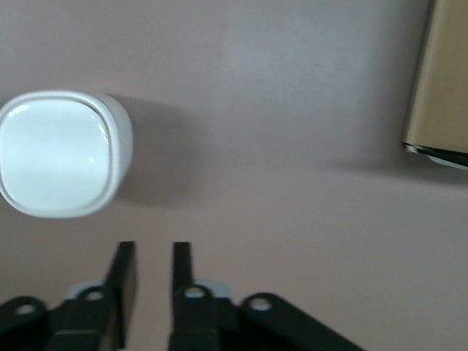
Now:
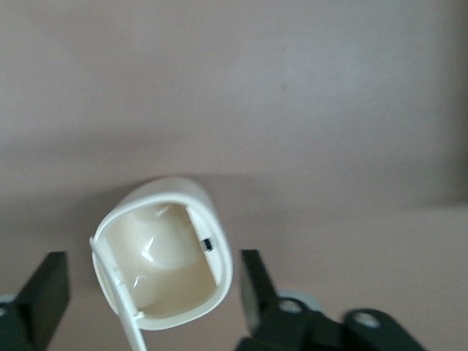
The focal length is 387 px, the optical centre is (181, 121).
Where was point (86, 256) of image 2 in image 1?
hidden
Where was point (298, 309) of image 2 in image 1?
on the gripper
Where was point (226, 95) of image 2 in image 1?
[168, 23]
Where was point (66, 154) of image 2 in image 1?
[3, 53]
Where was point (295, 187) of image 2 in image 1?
[219, 126]
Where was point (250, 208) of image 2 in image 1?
[172, 138]
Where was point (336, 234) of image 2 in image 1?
[249, 178]
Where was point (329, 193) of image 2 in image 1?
[250, 138]
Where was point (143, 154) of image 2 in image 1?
[78, 67]
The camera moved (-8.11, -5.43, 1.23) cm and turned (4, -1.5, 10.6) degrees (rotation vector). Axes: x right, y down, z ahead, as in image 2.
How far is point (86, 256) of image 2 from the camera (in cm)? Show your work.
Match in image 1: hidden, so can't triangulate
Depth ~ 52.1 cm
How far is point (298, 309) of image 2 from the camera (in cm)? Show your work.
Match in image 1: it moves with the camera, so can't triangulate
Depth ~ 9.8 cm
